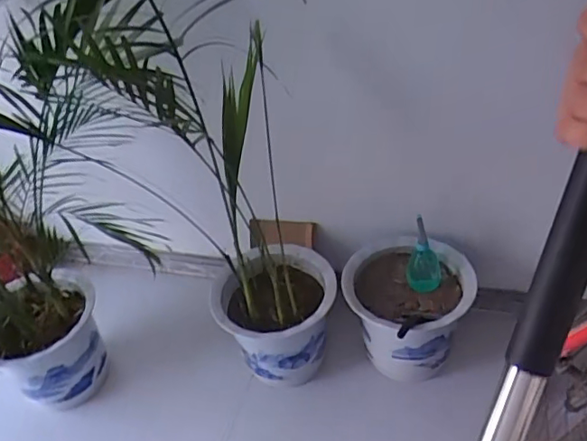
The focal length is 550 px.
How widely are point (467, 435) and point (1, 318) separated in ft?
4.307

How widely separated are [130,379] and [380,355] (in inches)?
30.76

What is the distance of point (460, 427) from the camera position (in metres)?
1.578

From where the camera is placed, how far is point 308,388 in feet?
5.212

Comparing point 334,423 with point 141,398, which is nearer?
point 334,423

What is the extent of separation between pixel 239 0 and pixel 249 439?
1.184 m

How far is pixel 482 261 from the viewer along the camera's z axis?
5.899 feet

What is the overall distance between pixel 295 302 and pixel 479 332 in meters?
0.594

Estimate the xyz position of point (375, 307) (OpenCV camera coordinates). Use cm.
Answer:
(21.8, 23.2, 147.4)

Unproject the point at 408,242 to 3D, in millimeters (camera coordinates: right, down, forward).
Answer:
(331, 64, 1590)

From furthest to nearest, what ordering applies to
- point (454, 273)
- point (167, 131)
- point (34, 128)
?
point (454, 273) → point (34, 128) → point (167, 131)

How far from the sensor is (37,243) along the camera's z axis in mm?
1505

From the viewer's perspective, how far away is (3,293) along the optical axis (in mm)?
1398

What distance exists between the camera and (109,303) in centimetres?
168.3

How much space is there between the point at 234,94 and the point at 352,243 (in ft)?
2.797

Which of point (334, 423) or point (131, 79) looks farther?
point (334, 423)

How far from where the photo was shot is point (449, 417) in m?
1.589

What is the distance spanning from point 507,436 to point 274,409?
130.6 cm

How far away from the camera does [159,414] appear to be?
5.977 feet

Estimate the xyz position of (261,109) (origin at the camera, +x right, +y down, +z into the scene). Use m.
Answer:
(-0.075, -0.257, 1.285)

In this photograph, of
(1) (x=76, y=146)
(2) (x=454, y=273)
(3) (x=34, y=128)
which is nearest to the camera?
(3) (x=34, y=128)

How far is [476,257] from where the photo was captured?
1.772m

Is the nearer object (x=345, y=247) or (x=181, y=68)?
(x=181, y=68)
